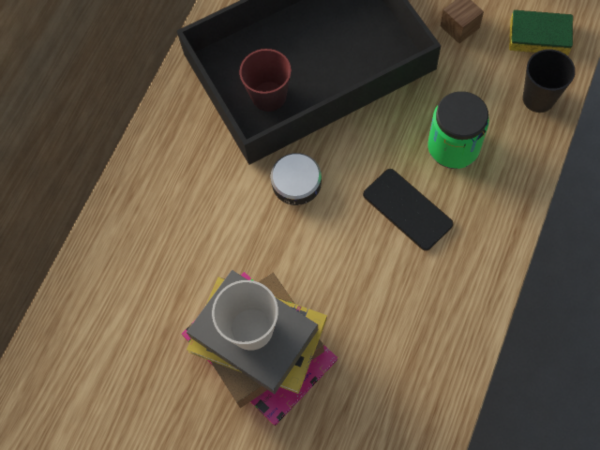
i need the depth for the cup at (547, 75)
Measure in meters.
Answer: 1.48m.
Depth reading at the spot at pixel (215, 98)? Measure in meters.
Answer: 1.46m.
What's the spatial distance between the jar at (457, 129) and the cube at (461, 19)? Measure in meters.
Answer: 0.27m.
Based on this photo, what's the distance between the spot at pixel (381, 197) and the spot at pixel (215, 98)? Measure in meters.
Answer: 0.33m.
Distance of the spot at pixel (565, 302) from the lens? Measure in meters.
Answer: 2.05m.
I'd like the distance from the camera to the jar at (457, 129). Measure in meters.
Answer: 1.35m.
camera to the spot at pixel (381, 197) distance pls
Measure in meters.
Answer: 1.43m.
